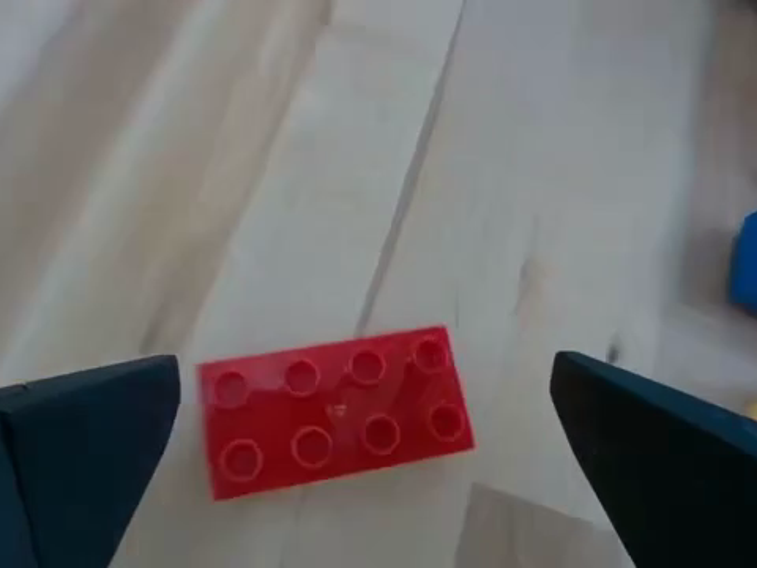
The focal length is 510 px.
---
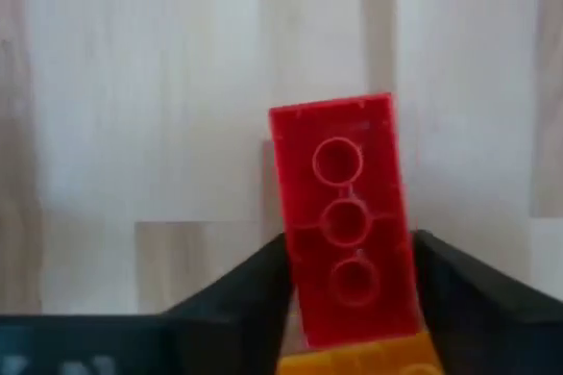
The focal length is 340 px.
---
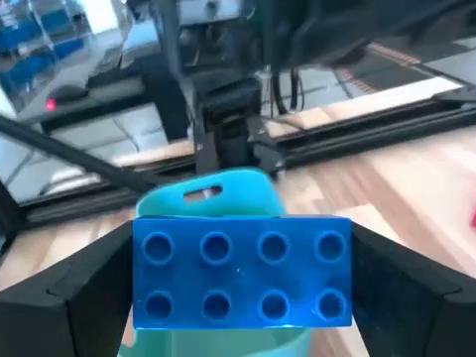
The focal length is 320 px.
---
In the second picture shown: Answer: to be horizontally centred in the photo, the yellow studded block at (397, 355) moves left.
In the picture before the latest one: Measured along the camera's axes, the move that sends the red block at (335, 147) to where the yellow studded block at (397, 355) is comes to 1.9 centimetres to the right, 5.8 centimetres down and 1.3 centimetres forward.
